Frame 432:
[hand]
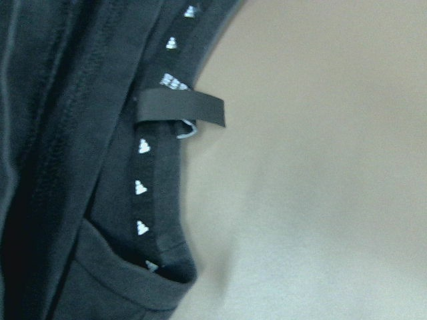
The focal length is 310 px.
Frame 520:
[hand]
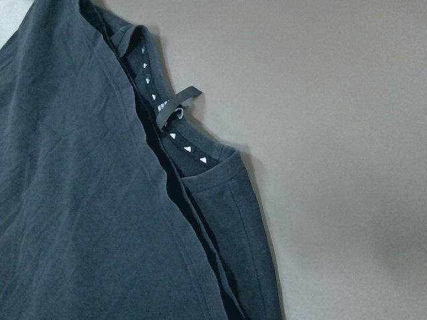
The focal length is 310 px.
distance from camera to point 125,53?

346 mm

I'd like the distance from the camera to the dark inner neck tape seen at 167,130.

287 mm

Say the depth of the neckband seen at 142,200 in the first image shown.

159 mm

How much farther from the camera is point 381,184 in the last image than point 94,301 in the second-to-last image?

63 mm

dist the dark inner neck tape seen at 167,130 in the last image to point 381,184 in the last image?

181 mm

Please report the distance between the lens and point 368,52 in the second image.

234 mm

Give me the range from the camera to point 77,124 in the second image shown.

343 mm

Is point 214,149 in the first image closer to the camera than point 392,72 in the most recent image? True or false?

true

